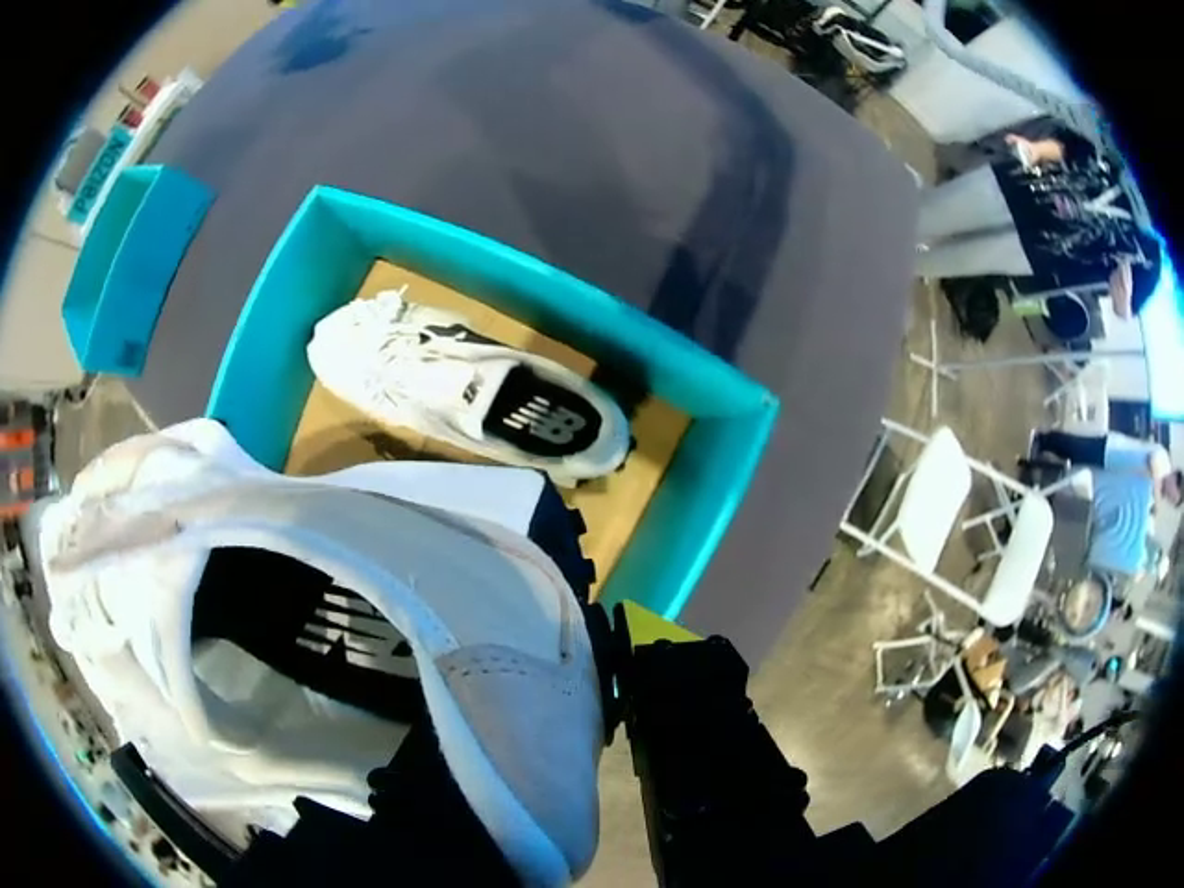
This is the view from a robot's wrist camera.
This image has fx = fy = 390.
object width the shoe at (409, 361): 7.2 centimeters
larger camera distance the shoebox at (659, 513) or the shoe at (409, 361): the shoebox
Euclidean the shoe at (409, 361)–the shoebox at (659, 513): 23.3 centimeters
